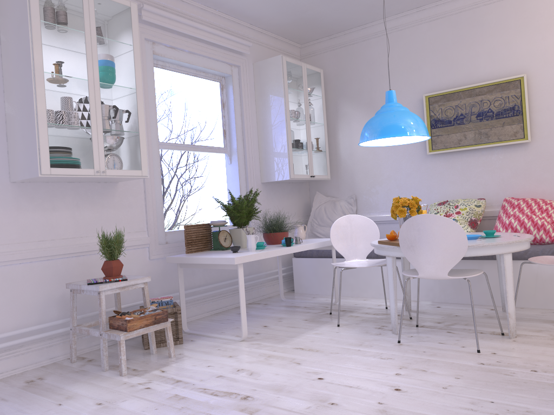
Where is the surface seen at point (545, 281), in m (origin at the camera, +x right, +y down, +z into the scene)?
(2.12, 0.58, 3.79)

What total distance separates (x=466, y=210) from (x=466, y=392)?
2573 millimetres

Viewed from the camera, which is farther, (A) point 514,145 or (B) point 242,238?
(A) point 514,145

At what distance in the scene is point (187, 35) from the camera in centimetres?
450

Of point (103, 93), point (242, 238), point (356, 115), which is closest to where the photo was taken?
point (103, 93)

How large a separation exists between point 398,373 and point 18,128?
2.74 meters

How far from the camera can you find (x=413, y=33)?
16.8ft

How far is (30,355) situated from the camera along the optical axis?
10.5 feet

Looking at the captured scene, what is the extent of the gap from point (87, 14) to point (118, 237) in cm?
152

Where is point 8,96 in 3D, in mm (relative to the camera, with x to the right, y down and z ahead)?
(-1745, -724, 3123)

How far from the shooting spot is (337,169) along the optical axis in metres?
5.74

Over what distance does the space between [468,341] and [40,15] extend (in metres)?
3.39

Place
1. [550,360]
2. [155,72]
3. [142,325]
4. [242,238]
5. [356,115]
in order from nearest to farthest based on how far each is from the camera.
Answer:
[550,360] → [142,325] → [242,238] → [155,72] → [356,115]

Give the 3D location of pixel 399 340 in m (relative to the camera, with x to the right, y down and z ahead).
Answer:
(0.81, 0.87, 3.16)

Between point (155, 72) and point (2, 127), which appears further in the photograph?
point (155, 72)

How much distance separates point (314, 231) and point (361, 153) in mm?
1060

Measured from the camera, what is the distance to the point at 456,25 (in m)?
4.84

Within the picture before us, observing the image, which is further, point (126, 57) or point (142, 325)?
point (126, 57)

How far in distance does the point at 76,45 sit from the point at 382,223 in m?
3.60

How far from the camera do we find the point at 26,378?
116 inches

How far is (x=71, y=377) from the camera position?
2918mm

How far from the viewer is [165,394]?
2.53 m

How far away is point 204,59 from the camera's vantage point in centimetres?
471
